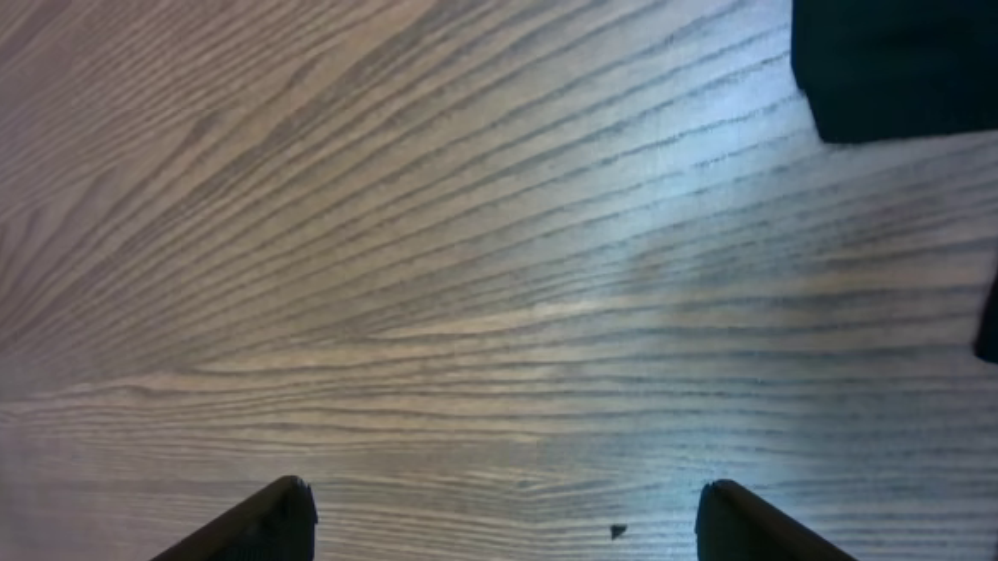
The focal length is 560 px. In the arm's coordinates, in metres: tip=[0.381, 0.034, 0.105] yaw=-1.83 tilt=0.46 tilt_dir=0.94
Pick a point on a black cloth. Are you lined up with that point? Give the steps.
Black cloth: pixel (913, 67)
Spot straight below the gripper: (643, 327)
Offset right in the image ≈ 0.065 m
Offset up in the image ≈ 0.081 m
Image right, in the arm's axes = (cos(yaw), sin(yaw)) = (cos(-1.83), sin(-1.83)) = (-0.256, -0.967)
Image up, in the arm's axes = (-sin(yaw), cos(yaw)) = (0.967, -0.256)
Move = offset right × image right + offset up × image up = 0.065 × (-0.256, -0.967) + 0.081 × (0.967, -0.256) = (0.062, -0.084) m
Target = tip + move = (0.381, 0.034) + (0.062, -0.084) = (0.443, -0.050) m
Distance to move = √(0.062² + (-0.084)²) = 0.104 m
Lined up (within 0.02 m)? 0.104 ≥ 0.02, so no
